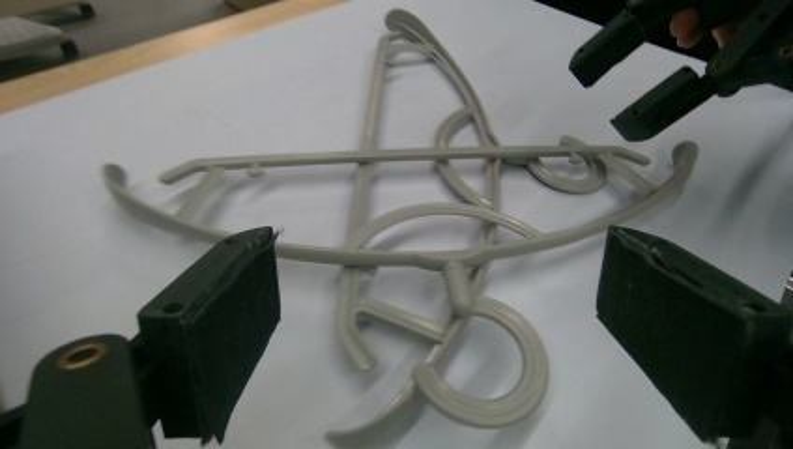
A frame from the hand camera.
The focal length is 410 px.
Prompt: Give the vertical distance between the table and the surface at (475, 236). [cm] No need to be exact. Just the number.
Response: 0

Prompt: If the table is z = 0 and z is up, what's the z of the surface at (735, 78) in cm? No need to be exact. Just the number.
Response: 11

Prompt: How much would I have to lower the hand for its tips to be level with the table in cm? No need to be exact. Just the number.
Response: 11

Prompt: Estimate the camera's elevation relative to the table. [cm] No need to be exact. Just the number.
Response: 20

